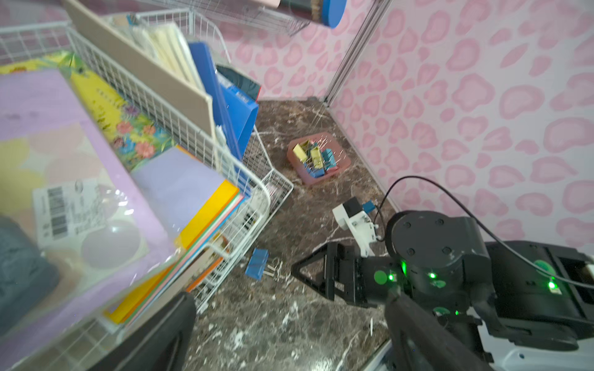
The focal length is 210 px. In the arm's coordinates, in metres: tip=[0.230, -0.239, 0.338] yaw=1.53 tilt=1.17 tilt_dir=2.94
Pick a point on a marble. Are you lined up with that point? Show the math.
Marble: pixel (267, 325)
Going straight down, the gripper lands at: (216, 343)
Offset right in the image ≈ 0.083 m
Offset up in the image ≈ 0.027 m
Image right, in the arm's axes = (cos(yaw), sin(yaw)) = (cos(1.53), sin(1.53)) = (0.041, 0.999)
Image up, in the arm's axes = (-sin(yaw), cos(yaw)) = (-0.999, 0.041)
Move = offset right × image right + offset up × image up = 0.083 × (0.041, 0.999) + 0.027 × (-0.999, 0.041) = (-0.024, 0.084) m
Target = tip + move = (0.230, -0.239) + (-0.024, 0.084) = (0.206, -0.155) m
Length of the move = √((-0.024)² + 0.084²) = 0.087 m
Lined up (within 0.02 m)? 0.087 ≥ 0.02, so no
